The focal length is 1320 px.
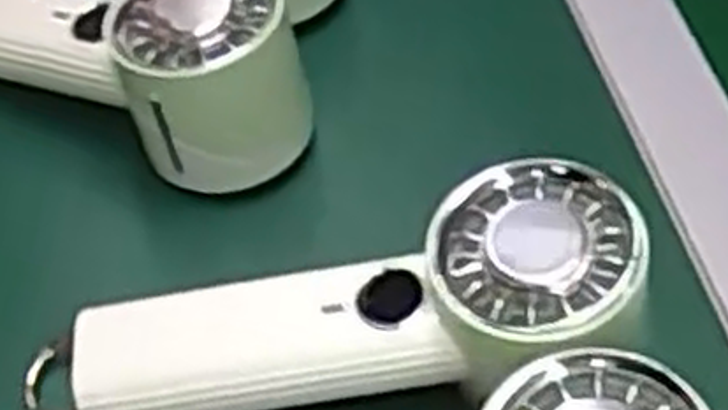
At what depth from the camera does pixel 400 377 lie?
1.328 feet

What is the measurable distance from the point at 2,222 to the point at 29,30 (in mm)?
79

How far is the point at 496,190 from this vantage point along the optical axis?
401mm

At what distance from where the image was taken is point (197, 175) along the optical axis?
47.2cm

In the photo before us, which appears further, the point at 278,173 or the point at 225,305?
the point at 278,173

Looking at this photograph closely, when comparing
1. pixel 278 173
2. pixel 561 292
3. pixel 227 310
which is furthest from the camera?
pixel 278 173

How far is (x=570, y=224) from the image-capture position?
392 mm

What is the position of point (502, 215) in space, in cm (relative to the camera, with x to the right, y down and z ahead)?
(4.1, 0.3, 40.0)

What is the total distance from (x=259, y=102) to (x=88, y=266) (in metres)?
0.107

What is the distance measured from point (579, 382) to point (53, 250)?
0.230 meters

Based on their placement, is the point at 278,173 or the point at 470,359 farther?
the point at 278,173

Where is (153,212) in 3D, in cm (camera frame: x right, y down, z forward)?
(-7.8, 0.3, 48.9)

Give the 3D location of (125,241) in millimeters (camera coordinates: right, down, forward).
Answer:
(-89, 14, 494)

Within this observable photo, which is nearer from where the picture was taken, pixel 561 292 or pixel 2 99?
pixel 561 292

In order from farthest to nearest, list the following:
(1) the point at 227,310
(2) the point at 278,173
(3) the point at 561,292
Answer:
1. (2) the point at 278,173
2. (1) the point at 227,310
3. (3) the point at 561,292

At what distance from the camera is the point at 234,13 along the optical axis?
446 millimetres

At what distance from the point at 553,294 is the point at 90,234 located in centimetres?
19.8

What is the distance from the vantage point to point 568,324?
1.221ft

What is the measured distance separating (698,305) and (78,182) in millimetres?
230

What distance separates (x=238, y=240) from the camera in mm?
484

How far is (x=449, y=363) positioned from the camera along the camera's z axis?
39.9 centimetres

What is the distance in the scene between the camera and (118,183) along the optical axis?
49.2 cm

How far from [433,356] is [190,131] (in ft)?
0.395
